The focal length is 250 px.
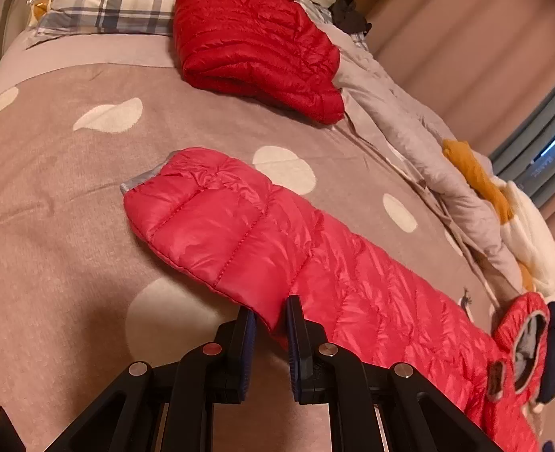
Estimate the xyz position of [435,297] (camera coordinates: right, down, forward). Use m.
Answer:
(0.151, 0.066, 0.193)

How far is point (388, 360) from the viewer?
0.13 meters

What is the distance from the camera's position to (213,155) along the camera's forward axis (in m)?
0.15

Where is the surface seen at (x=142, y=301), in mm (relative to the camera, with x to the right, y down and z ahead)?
(-70, 38, 110)

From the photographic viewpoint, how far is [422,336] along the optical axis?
15.9 cm

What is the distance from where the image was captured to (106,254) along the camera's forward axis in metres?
0.11

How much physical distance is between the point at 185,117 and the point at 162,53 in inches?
7.54

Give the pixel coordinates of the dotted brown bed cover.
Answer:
(57, 205)

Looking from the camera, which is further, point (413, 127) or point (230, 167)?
point (413, 127)

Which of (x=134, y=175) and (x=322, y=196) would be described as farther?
(x=322, y=196)

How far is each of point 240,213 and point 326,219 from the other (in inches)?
2.83

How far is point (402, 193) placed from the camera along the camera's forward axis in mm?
359

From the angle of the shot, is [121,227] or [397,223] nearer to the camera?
[121,227]

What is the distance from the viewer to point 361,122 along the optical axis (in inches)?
18.07

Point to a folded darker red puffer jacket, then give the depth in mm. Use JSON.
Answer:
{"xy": [257, 45], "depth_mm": 248}

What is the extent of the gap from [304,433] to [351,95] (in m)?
0.63

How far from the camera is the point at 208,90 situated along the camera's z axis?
0.872 feet

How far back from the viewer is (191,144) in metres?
0.20

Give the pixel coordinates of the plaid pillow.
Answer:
(117, 5)

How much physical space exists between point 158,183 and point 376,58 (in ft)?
4.75
